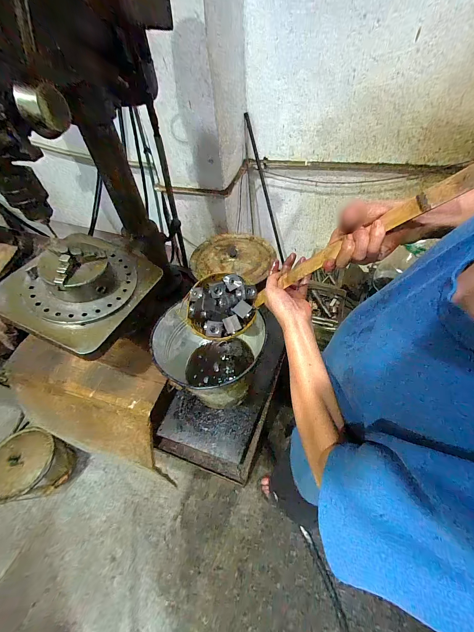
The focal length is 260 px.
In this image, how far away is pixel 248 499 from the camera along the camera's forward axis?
110.1 cm

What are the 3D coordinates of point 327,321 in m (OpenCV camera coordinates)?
(0.388, 0.019, 1.060)

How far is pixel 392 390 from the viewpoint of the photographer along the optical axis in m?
0.218

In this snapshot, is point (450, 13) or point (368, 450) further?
point (450, 13)

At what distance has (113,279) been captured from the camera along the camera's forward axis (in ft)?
1.956

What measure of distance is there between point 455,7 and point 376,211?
0.974 metres

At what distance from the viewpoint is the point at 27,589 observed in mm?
1016

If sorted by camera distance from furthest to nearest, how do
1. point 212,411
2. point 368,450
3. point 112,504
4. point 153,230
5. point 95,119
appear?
point 112,504
point 153,230
point 212,411
point 95,119
point 368,450

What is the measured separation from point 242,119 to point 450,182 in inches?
42.70

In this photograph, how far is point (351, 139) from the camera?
3.274ft

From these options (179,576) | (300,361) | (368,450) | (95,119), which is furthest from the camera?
(179,576)

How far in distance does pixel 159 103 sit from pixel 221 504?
1568 millimetres

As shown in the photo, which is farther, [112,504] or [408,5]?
[112,504]

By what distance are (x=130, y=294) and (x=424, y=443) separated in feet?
1.903

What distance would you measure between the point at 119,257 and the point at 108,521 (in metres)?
1.131

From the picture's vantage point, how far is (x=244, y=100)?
101.1cm

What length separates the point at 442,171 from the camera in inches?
38.44

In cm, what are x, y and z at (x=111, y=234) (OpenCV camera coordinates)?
(-98.3, -64.8, 209.2)

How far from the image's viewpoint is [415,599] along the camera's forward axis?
0.507 feet

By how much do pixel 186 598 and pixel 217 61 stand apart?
76.97 inches

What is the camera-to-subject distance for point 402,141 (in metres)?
0.946

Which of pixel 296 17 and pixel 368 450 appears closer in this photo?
pixel 368 450

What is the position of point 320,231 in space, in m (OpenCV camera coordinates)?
(0.466, -0.466, 1.365)
